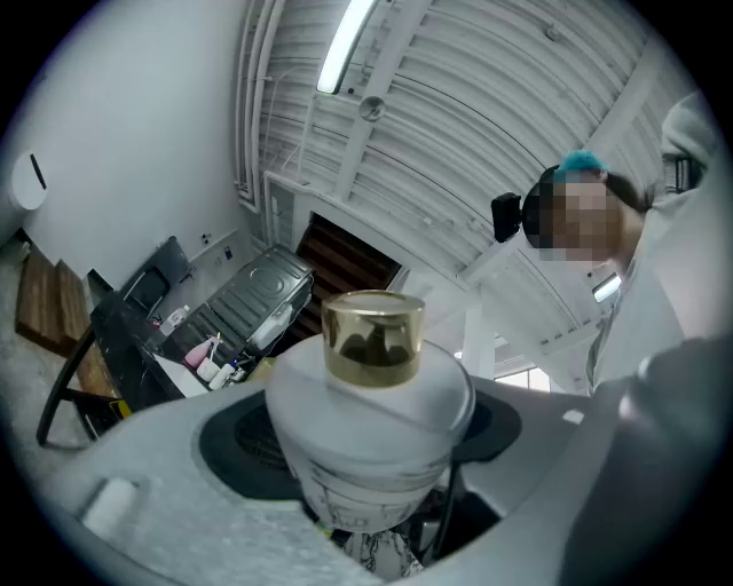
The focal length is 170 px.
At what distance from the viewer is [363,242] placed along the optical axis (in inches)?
85.24

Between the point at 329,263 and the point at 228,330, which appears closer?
the point at 228,330

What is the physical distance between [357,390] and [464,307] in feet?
7.484

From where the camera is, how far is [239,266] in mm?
3152

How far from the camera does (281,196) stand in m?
2.231

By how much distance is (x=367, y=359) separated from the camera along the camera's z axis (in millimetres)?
71

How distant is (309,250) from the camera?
228.3 cm

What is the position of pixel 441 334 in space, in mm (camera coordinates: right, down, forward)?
(1195, 683, 2513)

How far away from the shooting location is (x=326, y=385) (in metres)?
0.074

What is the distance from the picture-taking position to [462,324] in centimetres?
218.3

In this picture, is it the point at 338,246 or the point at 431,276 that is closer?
the point at 431,276

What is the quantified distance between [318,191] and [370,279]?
126.7 centimetres

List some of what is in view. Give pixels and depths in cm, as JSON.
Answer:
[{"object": "bottle", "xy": [372, 395], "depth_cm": 7.0}, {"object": "gold cap", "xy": [372, 335], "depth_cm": 6.9}]

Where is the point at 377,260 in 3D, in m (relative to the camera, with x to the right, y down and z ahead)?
(0.164, -0.392, 2.180)

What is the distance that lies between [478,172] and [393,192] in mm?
856

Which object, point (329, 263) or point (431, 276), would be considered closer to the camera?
point (431, 276)

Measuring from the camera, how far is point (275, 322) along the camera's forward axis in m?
1.309

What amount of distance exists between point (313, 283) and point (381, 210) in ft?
3.734
